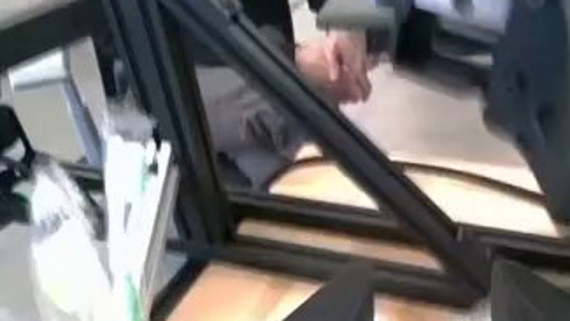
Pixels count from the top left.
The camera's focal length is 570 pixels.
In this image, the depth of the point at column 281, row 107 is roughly 355 millimeters.
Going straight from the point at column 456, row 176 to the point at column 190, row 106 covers 249 millimeters.
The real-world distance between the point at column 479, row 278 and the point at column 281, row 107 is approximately 168 millimeters.
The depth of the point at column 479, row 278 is 357 millimeters.
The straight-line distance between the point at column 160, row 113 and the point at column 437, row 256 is 206 millimeters.
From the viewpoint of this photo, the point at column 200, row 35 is 352 millimeters away.
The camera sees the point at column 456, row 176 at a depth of 506 millimeters.
